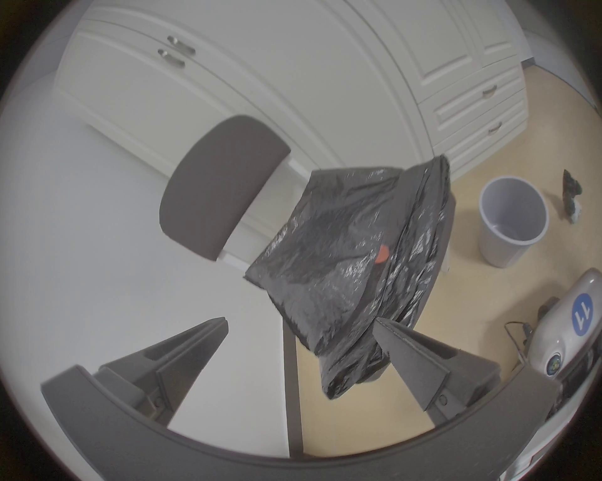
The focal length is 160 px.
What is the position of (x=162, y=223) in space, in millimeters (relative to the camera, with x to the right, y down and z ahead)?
(-320, -39, 304)

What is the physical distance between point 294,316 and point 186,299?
0.486 meters

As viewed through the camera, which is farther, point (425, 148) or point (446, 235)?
point (425, 148)

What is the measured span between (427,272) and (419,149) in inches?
21.20

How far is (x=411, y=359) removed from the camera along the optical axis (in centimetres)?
5.4

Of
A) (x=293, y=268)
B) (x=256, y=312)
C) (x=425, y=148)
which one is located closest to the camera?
(x=293, y=268)

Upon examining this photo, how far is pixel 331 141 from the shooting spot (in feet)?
1.510

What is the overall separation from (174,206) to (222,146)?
0.182 m

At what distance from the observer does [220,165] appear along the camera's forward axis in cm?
34.2

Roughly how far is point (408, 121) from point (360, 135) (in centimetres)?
18.1

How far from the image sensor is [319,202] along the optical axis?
0.402 meters

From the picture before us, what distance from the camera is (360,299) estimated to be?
0.731 feet

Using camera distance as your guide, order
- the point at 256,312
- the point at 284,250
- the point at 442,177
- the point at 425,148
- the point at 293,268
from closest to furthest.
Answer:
the point at 442,177 → the point at 293,268 → the point at 284,250 → the point at 425,148 → the point at 256,312

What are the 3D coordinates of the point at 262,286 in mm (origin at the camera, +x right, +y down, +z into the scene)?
(-89, 108, 370)

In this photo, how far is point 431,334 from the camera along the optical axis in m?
0.419

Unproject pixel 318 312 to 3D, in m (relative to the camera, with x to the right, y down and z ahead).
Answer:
(0.029, 0.114, 0.246)

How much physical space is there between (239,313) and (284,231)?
1.660 ft

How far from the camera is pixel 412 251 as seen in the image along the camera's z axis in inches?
7.45

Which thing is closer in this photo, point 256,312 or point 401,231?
point 401,231

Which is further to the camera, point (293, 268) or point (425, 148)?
point (425, 148)

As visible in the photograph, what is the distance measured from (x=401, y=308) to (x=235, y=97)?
594 millimetres

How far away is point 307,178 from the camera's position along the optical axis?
48.6cm

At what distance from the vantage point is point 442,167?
0.188 metres
